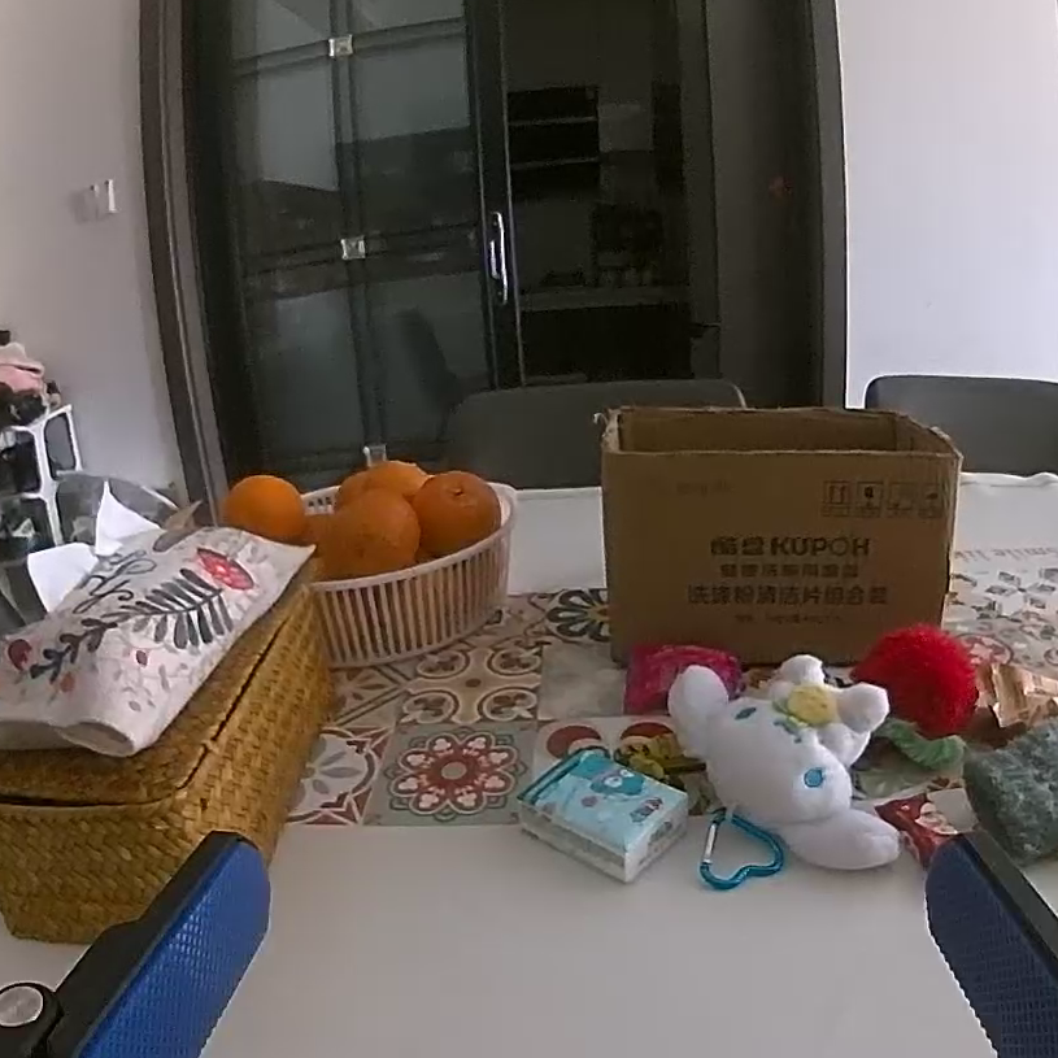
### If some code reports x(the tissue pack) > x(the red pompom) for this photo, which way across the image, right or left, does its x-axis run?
left

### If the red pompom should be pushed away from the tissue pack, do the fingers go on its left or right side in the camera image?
left

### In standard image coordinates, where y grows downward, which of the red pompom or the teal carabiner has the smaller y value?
the red pompom

